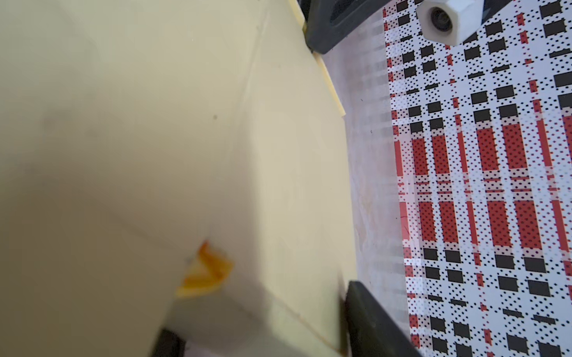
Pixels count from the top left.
| estimated 3D distance, the point at (372, 2) to the point at (568, 297) | 51.0 cm |
| the point at (370, 206) z-depth | 35.6 cm |
| front-most of the point at (568, 297), the point at (372, 2) | the point at (372, 2) |
| true distance the point at (456, 238) to the point at (495, 23) | 36.2 cm |
| distance camera to the point at (495, 23) | 47.2 cm |
| the point at (500, 25)–the point at (370, 206) distance | 40.4 cm |
| depth at the point at (69, 29) | 4.3 cm |
